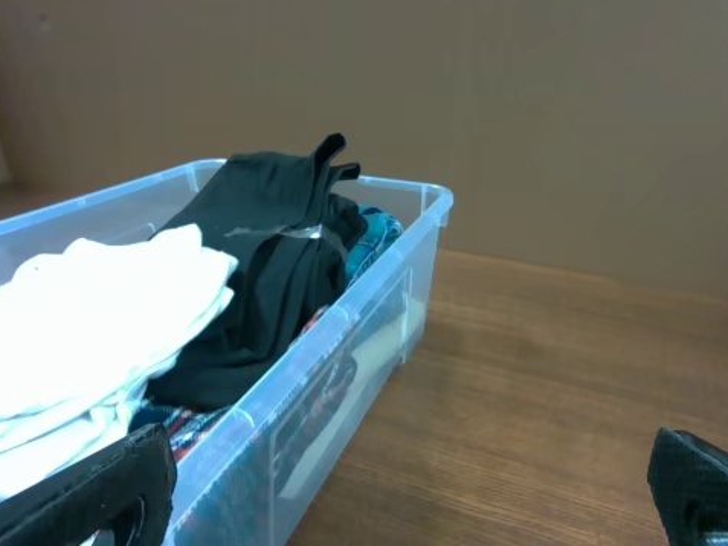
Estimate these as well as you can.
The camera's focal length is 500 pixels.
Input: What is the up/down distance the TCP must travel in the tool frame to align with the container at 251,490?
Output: down: 100 mm
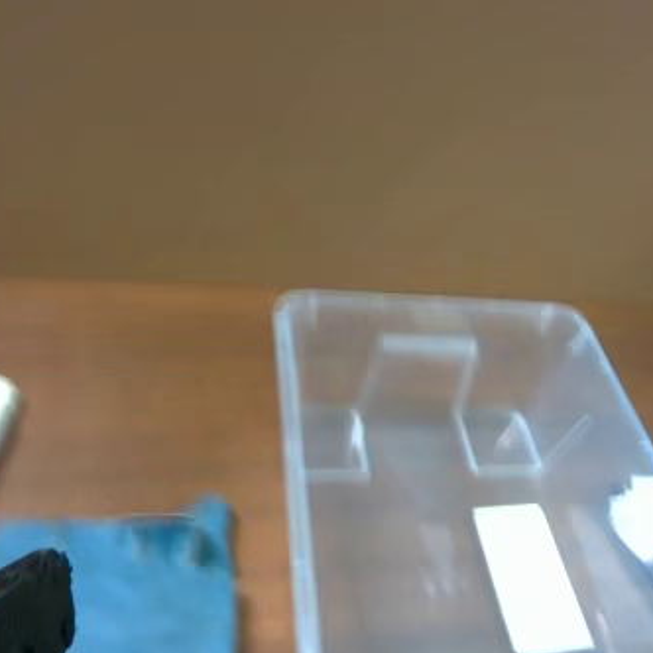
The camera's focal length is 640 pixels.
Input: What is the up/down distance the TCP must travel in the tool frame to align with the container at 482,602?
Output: down: 324 mm
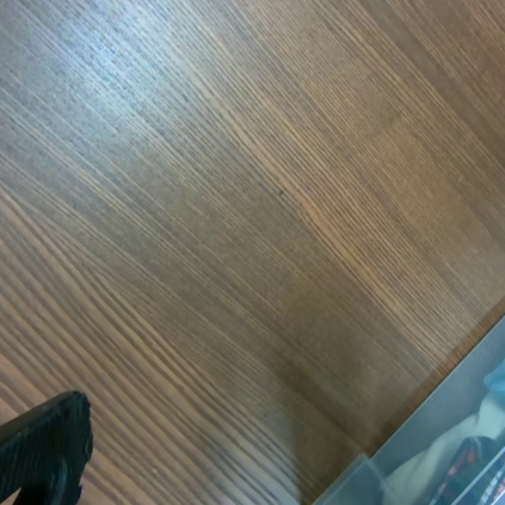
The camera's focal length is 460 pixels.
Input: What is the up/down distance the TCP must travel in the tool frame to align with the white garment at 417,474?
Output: down: 207 mm
